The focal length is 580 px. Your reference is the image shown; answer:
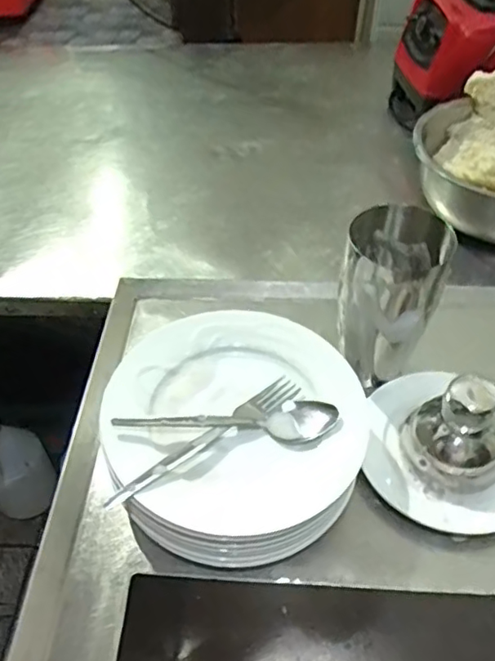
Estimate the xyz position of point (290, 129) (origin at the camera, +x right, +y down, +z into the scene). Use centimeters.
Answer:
(7.4, -34.8, 103.8)

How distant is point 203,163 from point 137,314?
384 millimetres

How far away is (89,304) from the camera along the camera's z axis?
759 millimetres

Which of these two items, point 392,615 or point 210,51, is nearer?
point 392,615

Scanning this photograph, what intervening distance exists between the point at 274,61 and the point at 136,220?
597 millimetres

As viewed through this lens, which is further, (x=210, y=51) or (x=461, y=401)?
(x=210, y=51)

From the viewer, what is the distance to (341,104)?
1099 millimetres

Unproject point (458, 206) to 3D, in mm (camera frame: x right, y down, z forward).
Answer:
(294, -172, 832)

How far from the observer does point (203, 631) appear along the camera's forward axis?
25.34 inches

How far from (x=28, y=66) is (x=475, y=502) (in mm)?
1225

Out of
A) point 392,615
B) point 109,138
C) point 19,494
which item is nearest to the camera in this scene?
point 392,615

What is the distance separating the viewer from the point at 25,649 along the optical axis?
39.5 centimetres

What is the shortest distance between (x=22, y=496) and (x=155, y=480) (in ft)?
3.51

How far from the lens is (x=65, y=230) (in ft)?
2.77

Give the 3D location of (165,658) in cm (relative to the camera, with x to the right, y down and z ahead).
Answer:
(-9.6, 38.2, 65.3)

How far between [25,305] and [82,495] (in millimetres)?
369

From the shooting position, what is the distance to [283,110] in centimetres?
108.1

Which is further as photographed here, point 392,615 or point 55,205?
point 55,205

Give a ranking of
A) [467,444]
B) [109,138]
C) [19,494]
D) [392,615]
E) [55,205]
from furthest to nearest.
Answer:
1. [19,494]
2. [109,138]
3. [55,205]
4. [392,615]
5. [467,444]

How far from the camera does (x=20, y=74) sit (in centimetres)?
119.5

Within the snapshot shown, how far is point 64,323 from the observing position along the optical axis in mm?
1363

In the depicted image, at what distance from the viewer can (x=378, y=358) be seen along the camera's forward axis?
523mm

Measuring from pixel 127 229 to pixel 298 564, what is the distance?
1.957 feet
